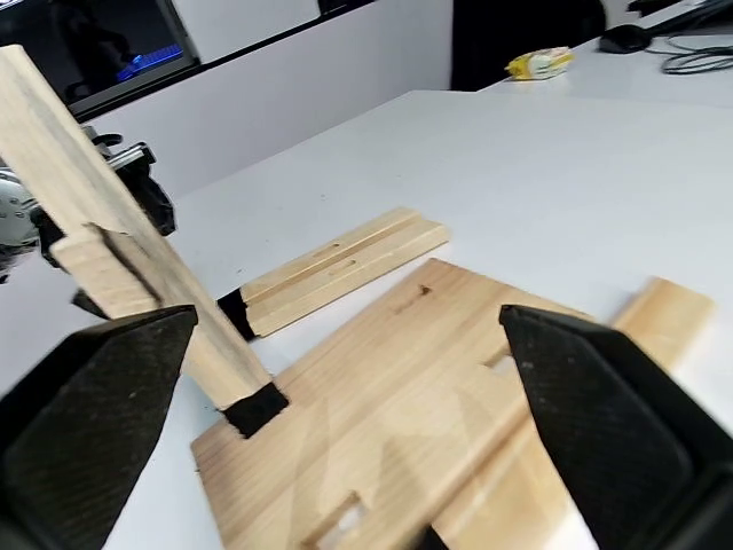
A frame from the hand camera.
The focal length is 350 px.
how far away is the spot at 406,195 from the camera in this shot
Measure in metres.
Approximately 0.467 m

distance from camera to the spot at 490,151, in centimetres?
Approximately 47.9 cm

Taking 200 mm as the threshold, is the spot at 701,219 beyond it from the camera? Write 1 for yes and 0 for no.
1

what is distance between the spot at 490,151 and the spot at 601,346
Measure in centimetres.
Approximately 48.6 cm

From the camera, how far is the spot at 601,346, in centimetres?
Approximately 6.3 cm

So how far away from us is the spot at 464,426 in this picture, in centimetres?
Approximately 18.8 cm

